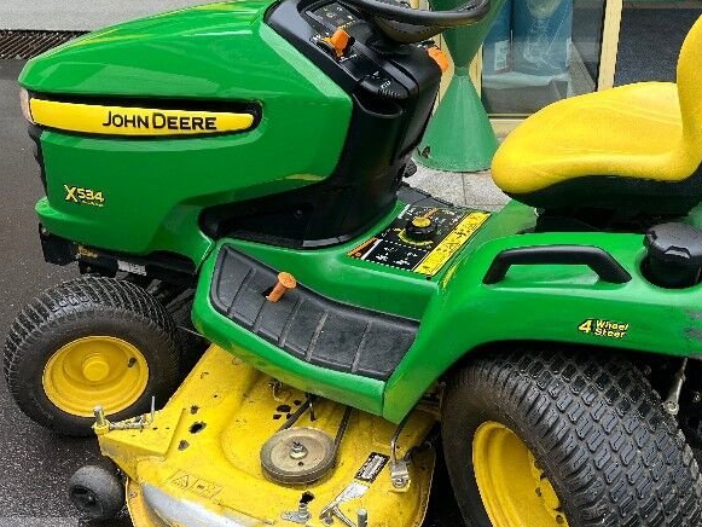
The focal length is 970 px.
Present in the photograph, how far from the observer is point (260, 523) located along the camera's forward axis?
2.30m

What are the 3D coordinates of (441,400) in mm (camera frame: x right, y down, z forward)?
(224, 338, 2365)

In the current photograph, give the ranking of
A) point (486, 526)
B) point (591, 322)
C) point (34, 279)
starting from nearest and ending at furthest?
point (591, 322) → point (486, 526) → point (34, 279)

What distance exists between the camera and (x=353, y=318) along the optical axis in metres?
2.64

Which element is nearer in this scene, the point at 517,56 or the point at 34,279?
the point at 34,279

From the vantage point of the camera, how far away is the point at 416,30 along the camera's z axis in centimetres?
258

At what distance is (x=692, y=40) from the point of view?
6.22 ft

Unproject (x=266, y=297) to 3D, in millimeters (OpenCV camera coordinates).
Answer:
(-232, 96, 2698)

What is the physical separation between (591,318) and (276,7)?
1244 mm

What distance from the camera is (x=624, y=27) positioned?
675 centimetres

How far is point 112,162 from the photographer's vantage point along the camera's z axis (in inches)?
109

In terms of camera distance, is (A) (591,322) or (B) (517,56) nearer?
(A) (591,322)

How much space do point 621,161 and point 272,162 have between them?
93cm

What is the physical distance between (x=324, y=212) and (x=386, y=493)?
799 mm

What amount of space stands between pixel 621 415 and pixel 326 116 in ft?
3.56

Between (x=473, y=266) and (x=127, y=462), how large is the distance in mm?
1039

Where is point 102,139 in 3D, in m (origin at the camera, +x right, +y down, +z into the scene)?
(-0.69, -0.34, 2.75)

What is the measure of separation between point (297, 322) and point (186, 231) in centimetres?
45

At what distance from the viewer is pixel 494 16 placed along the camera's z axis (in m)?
4.30

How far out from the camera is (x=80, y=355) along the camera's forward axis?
9.76 feet

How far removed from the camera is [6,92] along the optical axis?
604cm

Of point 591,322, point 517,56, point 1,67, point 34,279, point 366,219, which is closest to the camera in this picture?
point 591,322

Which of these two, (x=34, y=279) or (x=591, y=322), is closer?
(x=591, y=322)
